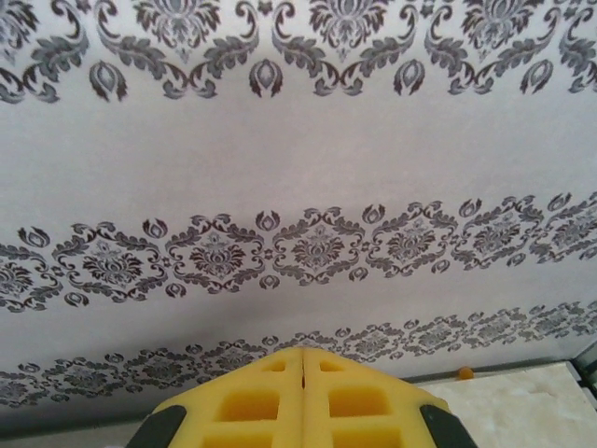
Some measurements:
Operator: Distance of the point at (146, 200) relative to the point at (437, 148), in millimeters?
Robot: It's about 145 millimeters.
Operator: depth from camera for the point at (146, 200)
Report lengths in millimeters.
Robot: It's about 177 millimeters away.
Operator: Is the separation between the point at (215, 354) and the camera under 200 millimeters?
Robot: no
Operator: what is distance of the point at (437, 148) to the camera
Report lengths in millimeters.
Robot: That's 181 millimeters.
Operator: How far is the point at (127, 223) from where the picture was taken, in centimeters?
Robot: It's 18.5 centimeters away.
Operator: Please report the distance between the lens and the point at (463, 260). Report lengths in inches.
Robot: Depth: 10.0 inches.
